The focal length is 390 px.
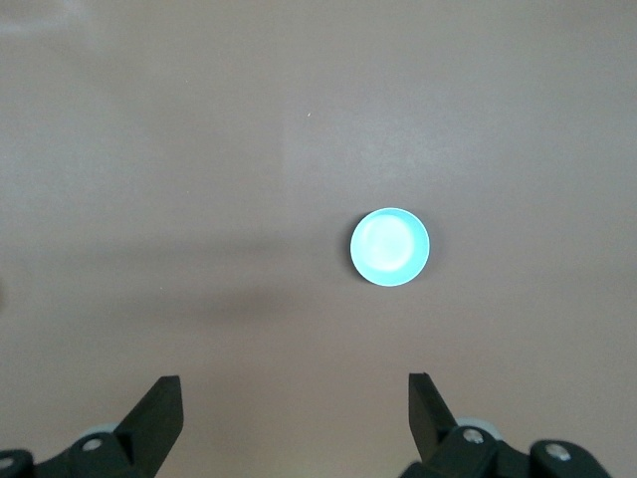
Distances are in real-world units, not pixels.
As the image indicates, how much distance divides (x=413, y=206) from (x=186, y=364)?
0.470m

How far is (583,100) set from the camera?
59.6 centimetres

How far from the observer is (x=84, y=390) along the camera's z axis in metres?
0.673

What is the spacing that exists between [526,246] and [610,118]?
23.6 centimetres

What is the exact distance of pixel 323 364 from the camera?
0.660 m

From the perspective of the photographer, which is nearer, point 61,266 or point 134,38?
point 134,38

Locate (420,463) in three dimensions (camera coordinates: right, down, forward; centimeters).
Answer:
(2.2, 5.0, 8.5)

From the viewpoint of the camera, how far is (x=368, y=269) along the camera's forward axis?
0.617 metres

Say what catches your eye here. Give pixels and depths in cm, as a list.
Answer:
- light blue bowl (388,246): 62.4 cm

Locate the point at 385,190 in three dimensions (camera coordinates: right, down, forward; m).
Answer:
(0.104, -0.080, 0.619)

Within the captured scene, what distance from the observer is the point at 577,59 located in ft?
1.928

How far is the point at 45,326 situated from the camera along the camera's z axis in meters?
0.658

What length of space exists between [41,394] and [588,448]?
97.2cm

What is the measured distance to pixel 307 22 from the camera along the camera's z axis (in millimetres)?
585

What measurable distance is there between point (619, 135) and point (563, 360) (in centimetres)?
37.9

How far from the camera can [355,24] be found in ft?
1.919

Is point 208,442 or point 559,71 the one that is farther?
point 208,442
